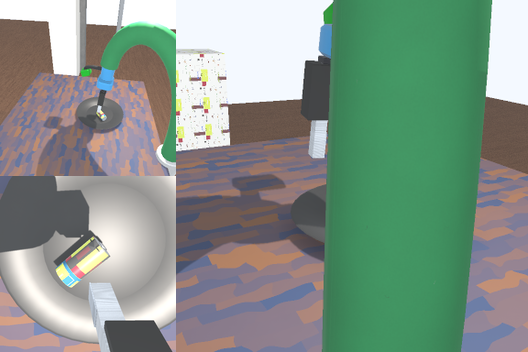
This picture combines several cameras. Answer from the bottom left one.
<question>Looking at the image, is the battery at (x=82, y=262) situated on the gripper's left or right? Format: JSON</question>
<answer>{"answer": "right"}</answer>
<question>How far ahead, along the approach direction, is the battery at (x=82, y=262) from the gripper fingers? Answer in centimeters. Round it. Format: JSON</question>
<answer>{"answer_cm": 6}</answer>
